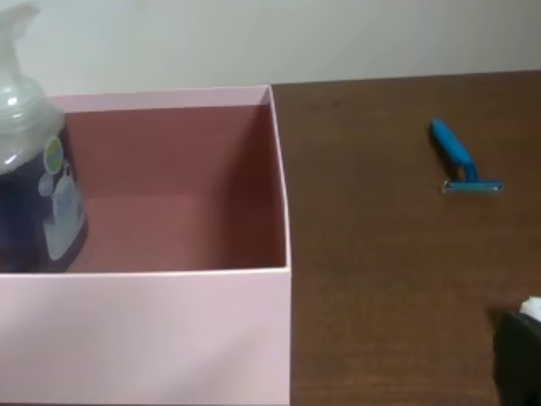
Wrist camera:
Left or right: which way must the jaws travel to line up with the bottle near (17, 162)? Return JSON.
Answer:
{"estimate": "left"}
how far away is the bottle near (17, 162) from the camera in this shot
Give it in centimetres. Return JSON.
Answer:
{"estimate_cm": 31.5}
